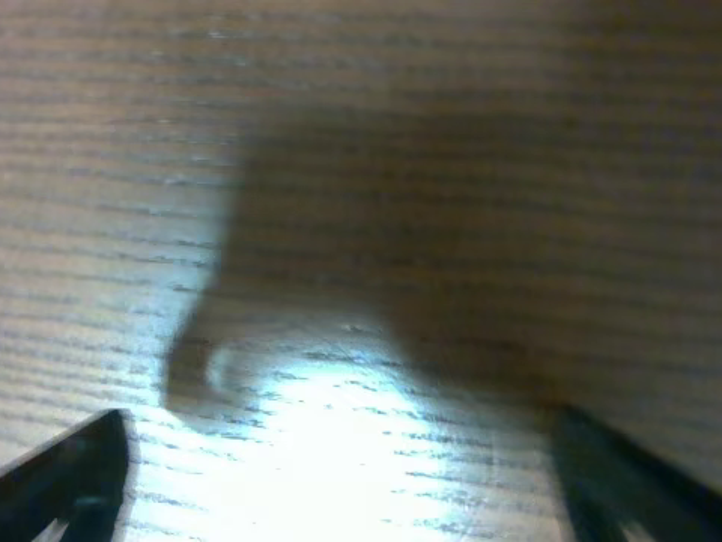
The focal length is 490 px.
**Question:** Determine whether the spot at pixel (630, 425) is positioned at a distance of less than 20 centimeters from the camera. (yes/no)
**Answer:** Yes.

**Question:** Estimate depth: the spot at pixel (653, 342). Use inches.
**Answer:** 3.6 inches.

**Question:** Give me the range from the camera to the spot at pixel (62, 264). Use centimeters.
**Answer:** 10.1 centimeters.

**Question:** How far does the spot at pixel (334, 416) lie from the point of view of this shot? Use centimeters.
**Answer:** 10.2 centimeters.

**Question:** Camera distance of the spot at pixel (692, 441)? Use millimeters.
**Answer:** 96 millimeters.

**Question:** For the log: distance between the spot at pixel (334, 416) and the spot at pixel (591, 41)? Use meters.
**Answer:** 0.083 meters.

